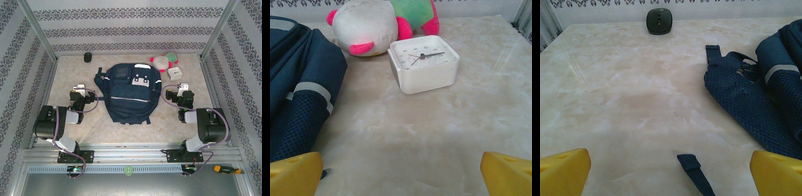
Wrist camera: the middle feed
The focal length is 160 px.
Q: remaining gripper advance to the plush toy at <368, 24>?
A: 20.3cm
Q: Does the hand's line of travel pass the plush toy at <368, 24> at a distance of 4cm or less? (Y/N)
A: N
